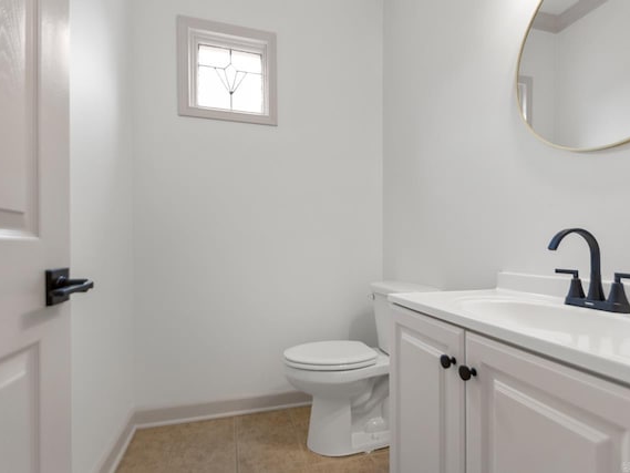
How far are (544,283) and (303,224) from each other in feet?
4.42

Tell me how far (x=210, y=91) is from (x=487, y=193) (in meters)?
1.70

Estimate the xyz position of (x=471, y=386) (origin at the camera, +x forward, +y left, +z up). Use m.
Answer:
(0.78, -0.37, -0.35)

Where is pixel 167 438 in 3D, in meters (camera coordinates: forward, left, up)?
(1.75, 0.77, -1.05)

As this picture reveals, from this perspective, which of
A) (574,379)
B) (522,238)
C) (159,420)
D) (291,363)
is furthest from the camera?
(159,420)

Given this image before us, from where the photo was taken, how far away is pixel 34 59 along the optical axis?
0.65 metres

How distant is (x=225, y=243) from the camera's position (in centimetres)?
200

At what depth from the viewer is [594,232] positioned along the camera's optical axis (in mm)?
1004

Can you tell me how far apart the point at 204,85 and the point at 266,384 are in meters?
1.88

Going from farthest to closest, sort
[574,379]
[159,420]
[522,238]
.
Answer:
[159,420]
[522,238]
[574,379]

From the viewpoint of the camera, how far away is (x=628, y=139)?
2.98 feet

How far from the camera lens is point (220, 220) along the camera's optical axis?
1994 millimetres

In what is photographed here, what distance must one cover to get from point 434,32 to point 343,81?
65cm

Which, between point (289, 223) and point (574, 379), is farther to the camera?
point (289, 223)

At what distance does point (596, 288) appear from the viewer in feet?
2.97

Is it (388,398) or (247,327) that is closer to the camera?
(388,398)

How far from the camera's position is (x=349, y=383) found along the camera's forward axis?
1544 mm

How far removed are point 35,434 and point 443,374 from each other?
2.96 feet

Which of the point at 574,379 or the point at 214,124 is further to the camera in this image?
the point at 214,124

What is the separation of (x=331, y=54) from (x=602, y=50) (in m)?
1.56

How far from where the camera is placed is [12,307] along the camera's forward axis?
577 millimetres

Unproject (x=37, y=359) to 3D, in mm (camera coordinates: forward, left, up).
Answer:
(654, 537, -238)

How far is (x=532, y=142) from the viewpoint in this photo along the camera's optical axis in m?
1.20
